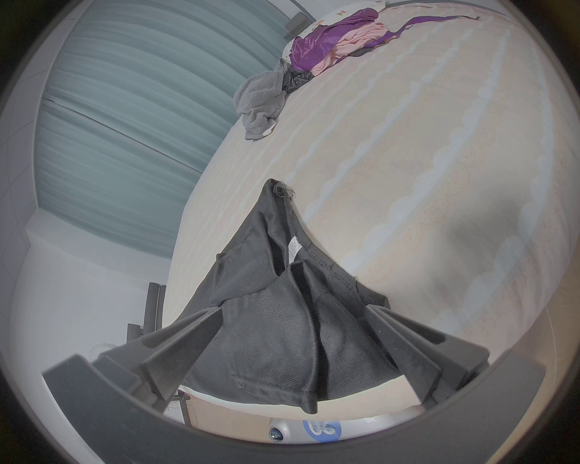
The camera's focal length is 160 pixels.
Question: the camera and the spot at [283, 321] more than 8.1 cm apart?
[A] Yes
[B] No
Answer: [A]

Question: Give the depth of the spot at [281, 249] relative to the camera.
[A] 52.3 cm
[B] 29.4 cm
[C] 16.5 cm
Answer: [C]

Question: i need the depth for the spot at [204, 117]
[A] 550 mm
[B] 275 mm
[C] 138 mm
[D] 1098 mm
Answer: [D]

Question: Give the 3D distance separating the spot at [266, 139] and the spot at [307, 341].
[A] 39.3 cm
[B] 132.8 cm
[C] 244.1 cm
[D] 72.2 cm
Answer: [A]

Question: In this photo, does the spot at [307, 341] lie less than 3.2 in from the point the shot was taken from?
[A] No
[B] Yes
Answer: [A]

